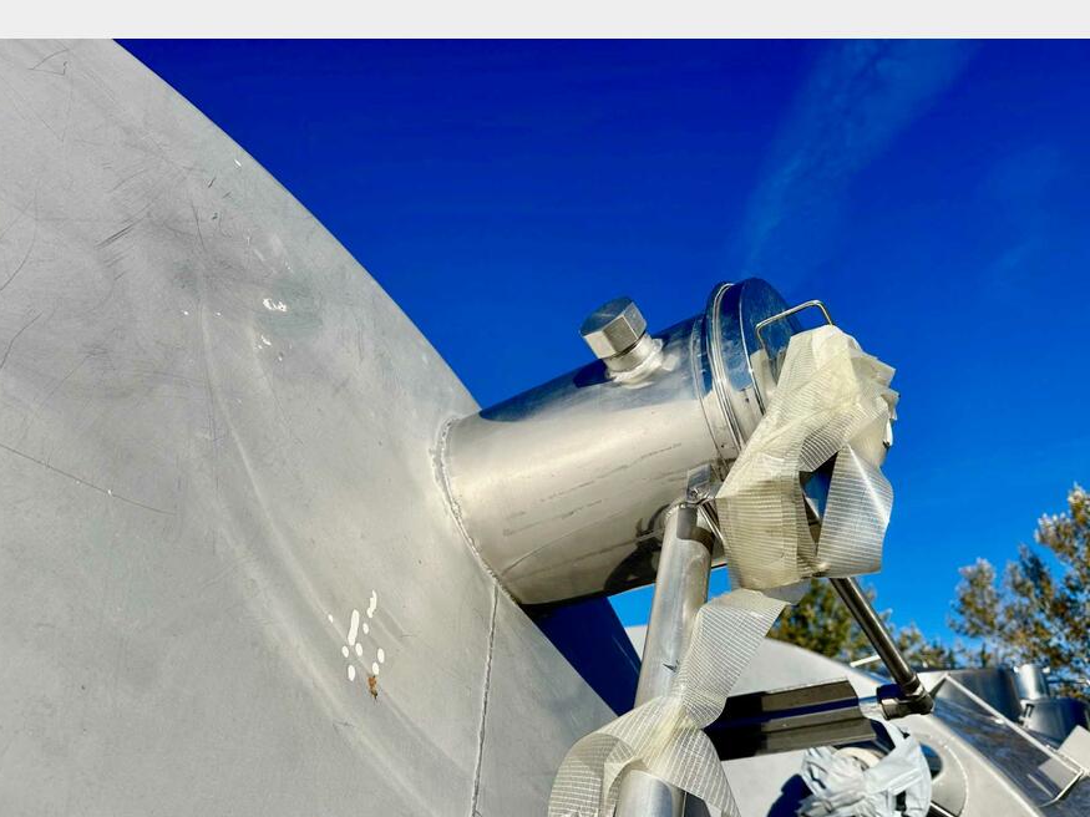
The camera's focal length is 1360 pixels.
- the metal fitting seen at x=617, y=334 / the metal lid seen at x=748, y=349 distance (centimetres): 10.8
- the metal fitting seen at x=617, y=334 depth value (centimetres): 114.3
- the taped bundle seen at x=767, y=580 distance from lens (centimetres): 102.4
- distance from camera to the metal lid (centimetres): 111.9
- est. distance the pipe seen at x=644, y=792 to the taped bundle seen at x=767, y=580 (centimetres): 21.4
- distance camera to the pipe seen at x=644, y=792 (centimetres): 89.7
